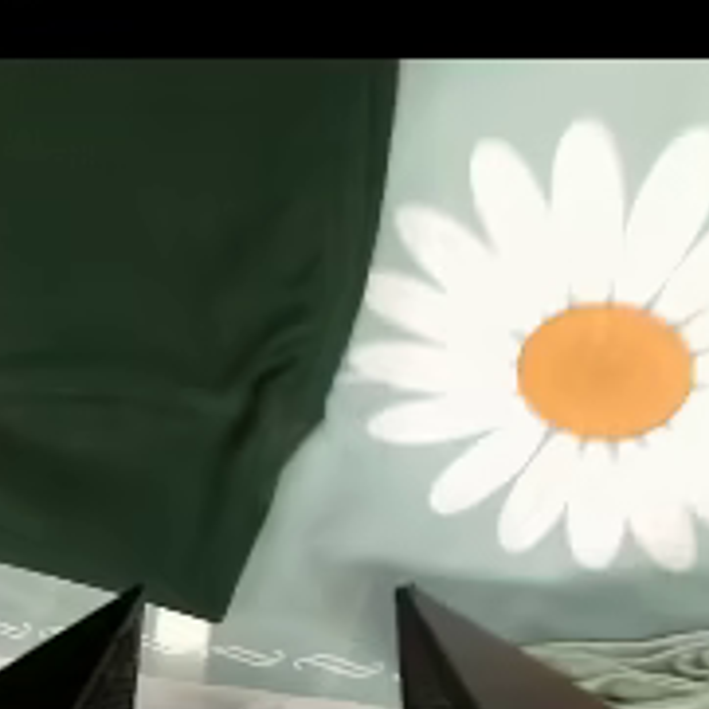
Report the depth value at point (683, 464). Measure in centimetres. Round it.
Roughly 24 centimetres from the viewpoint.
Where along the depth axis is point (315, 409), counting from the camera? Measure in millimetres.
It's 253 millimetres away.
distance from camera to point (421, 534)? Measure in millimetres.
Looks like 274 millimetres.
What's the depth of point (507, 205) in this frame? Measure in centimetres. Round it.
That's 21 centimetres.
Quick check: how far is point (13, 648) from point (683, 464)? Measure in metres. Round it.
Just about 0.27 metres.
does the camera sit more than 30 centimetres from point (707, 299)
No
